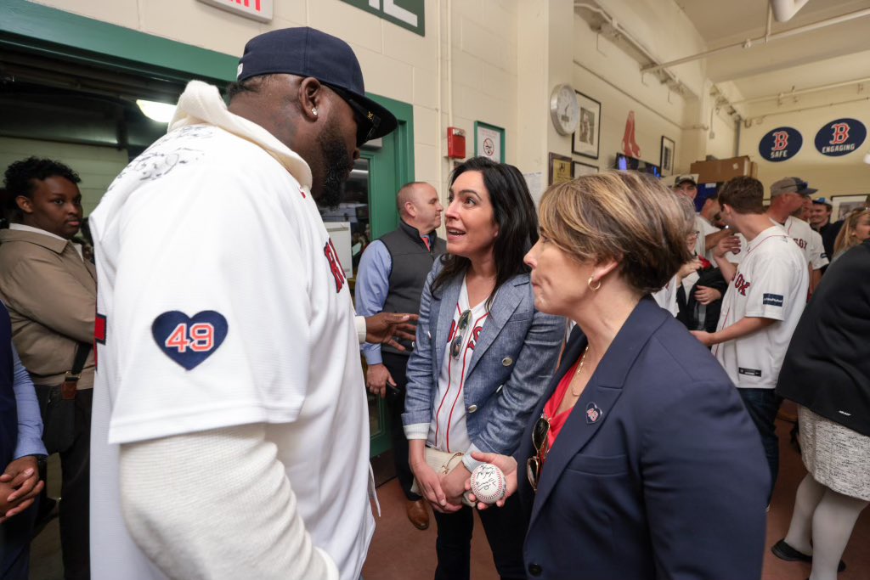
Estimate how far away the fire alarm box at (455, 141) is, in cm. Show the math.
Edge pixels: (456, 127), (456, 159)
Physical size ≈ 21.5 cm
Size in pixels = 159 - 127 = 32 px
Focal length ≈ 410 px
Depth = focal length * physical size / size in pixels = 410 * 21.5 / 32 = 275.5 cm
